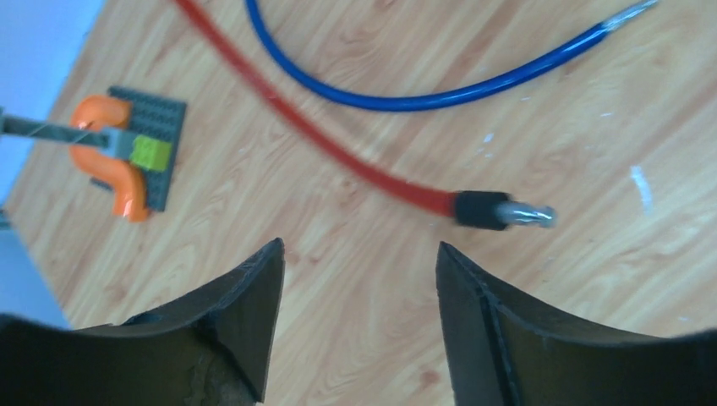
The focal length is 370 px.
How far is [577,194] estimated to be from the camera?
257 millimetres

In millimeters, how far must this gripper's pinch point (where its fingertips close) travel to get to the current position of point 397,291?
171

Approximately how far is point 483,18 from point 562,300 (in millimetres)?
221

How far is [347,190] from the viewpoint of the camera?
32.9 cm

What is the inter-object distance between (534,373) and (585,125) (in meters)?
0.24

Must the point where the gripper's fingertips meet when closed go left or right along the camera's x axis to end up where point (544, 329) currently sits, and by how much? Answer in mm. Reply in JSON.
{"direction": "right", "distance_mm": 35}

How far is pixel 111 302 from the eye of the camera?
0.46m

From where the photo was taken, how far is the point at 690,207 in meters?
0.23

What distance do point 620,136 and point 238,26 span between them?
1.195ft

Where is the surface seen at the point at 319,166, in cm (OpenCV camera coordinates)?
(-4.3, -3.7, 34.0)

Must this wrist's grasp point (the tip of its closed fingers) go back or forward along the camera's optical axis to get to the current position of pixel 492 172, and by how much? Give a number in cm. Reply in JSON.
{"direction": "forward", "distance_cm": 13.0}

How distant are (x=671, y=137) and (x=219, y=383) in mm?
292

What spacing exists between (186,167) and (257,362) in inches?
14.12

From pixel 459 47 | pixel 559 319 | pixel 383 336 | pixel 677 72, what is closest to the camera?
pixel 559 319

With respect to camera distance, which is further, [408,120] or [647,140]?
[408,120]

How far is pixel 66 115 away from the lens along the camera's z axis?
500 mm

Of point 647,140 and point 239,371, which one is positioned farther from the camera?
point 647,140

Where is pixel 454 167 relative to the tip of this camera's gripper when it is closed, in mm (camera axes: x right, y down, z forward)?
(73, -49, 142)

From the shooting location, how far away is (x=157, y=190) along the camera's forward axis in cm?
41.0

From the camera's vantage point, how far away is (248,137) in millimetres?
374

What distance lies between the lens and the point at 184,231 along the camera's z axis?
1.339ft

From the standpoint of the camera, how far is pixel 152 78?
0.43 meters

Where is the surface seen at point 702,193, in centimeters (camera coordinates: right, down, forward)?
(21.4, -0.8, 22.9)

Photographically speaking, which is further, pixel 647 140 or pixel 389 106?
pixel 389 106

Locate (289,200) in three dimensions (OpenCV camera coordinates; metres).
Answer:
(-0.073, -0.006, 0.353)

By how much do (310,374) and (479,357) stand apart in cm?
28.6

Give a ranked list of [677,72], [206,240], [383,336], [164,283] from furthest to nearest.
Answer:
[164,283]
[206,240]
[383,336]
[677,72]
